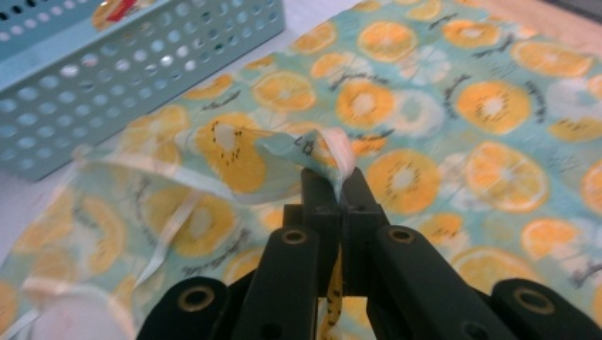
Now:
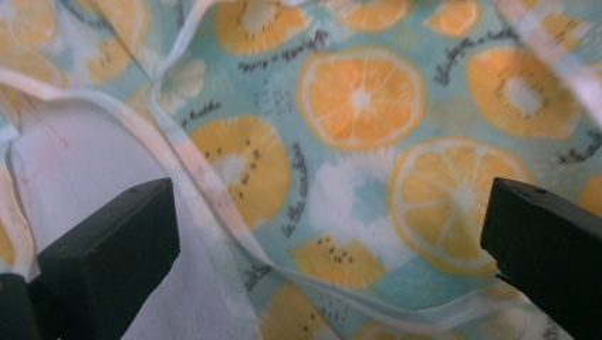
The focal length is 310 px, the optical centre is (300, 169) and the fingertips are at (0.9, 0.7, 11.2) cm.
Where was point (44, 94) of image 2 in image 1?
[57, 290]
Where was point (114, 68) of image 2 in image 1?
[106, 261]
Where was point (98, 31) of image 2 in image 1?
[96, 233]
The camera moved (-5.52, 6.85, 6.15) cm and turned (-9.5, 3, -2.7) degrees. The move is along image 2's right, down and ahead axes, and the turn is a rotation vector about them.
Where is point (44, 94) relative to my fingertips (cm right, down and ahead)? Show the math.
In image 1: (57, 290)
Lens distortion: small
Corrected for the turn = (57, 290) rotated by (9.5, -3, 2.7) degrees = (38, 226)
Parallax in y = 226 − 94 = 132 px
Pixels from centre = 226 − 169 = 57 px
Depth = (focal length × move down − pixels from centre × move ahead) / parallax = (310 × 6.85 − 57 × 6.15) / 132 = (2123.5 − 350.55) / 132 = 1772.95 / 132 = 13.4 cm
Right of the camera = (x − centre x) × depth / focal length = (44 − 300) × 13.4 / 310 = -11.1 cm
Down from the camera = (y − centre y) × depth / focal length = (94 − 169) × 13.4 / 310 = -3.2 cm
Offset = (right, down, depth) − fingertips = (-11.1, -3.2, 13.4) − (0.9, 0.7, 11.2) = (-12.0, -3.9, 2.2) cm
Would the fingertips close on that exact spot? no
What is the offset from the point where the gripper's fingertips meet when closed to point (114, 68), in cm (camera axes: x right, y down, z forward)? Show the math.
In image 1: (106, 261)
Lens distortion: small
Corrected for the turn = (106, 261) rotated by (9.5, -3, 2.7) degrees = (87, 200)
Parallax in y = 200 − 68 = 132 px
Pixels from centre = 200 − 169 = 31 px
Depth = (focal length × move down − pixels from centre × move ahead) / parallax = (310 × 6.85 − 31 × 6.15) / 132 = (2123.5 − 190.65) / 132 = 1932.85 / 132 = 14.6 cm
Right of the camera = (x − centre x) × depth / focal length = (114 − 300) × 14.6 / 310 = -8.8 cm
Down from the camera = (y − centre y) × depth / focal length = (68 − 169) × 14.6 / 310 = -4.8 cm
Offset = (right, down, depth) − fingertips = (-8.8, -4.8, 14.6) − (0.9, 0.7, 11.2) = (-9.7, -5.5, 3.4) cm
Would the fingertips close on that exact spot? no
